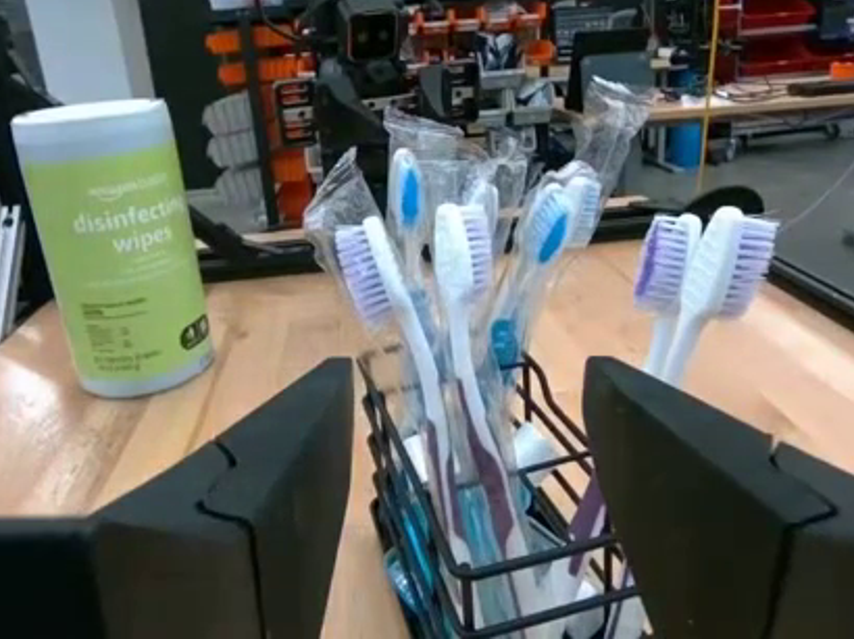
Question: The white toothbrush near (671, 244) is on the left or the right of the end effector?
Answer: right

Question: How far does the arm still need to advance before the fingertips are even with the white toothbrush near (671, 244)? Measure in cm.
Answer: about 10 cm

